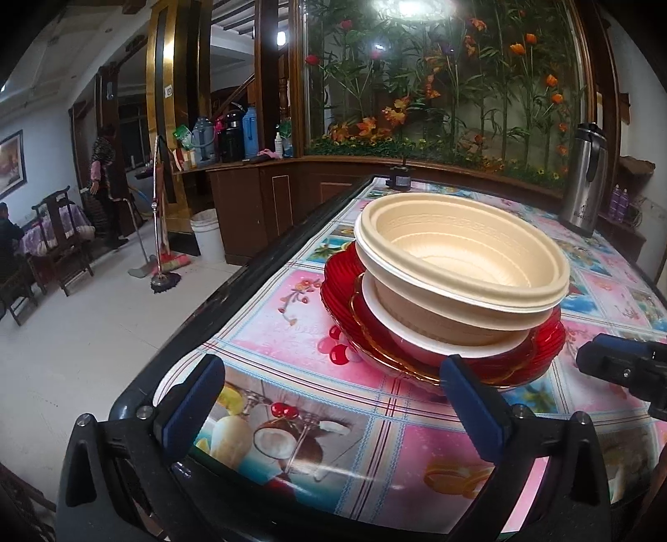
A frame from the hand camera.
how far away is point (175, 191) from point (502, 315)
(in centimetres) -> Approx. 226.6 cm
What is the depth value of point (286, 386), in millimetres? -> Approx. 161 mm
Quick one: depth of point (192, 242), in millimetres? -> Approx. 1953 mm
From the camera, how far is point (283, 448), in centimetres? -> Approx. 12.1 cm
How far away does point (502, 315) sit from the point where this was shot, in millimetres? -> Approx. 96 mm
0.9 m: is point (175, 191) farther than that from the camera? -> Yes
